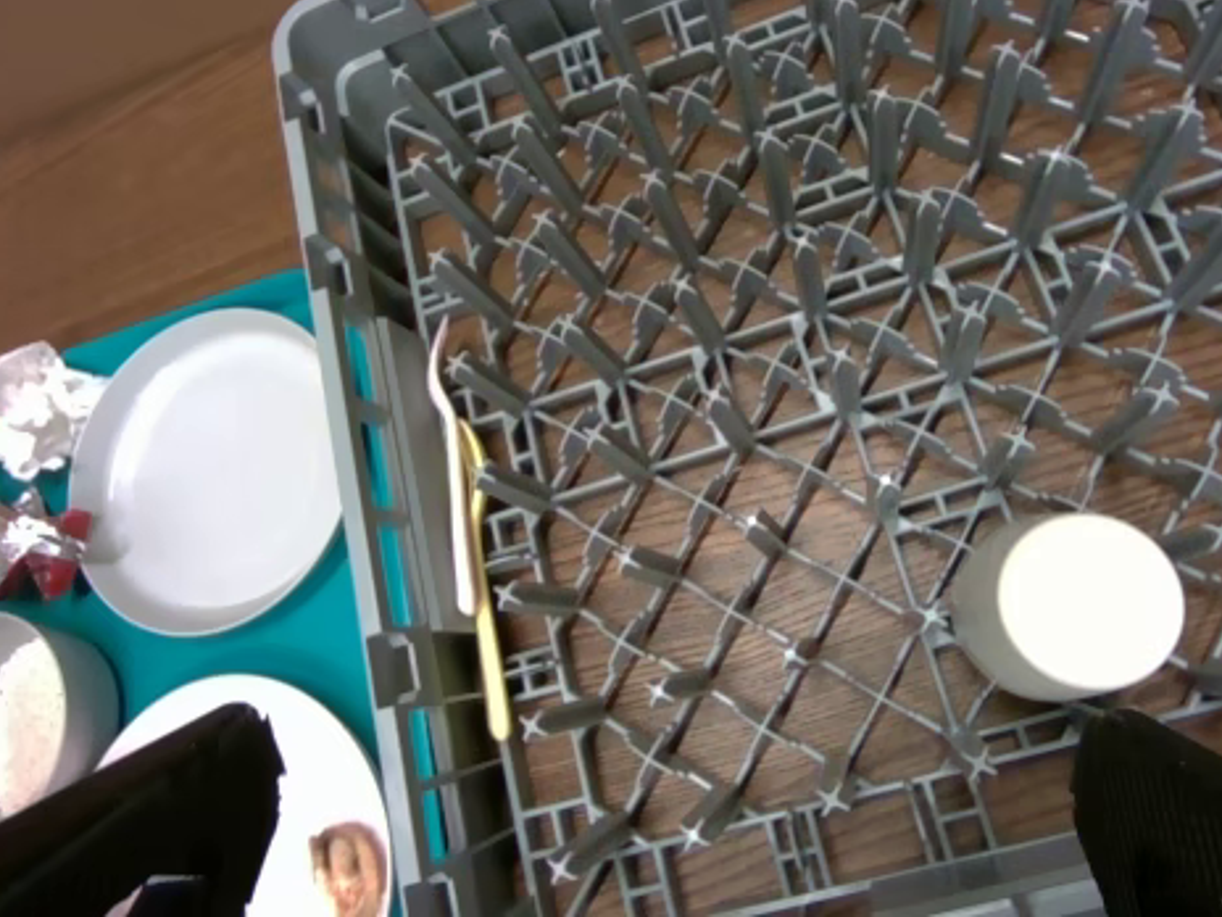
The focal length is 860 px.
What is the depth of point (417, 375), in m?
0.438
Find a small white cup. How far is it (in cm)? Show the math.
Location: (1065, 591)
Edge pixels: (1055, 518), (1080, 695)
Size in pixels = √((1080 - 1055)² + (695 - 518)²) = 179 px
Physical size ≈ 5.7 cm
Distance from the camera = focal length · physical size / size in pixels = 860 · 5.7 / 179 = 27.4 cm
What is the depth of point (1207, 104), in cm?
40.9
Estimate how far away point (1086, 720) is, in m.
0.355
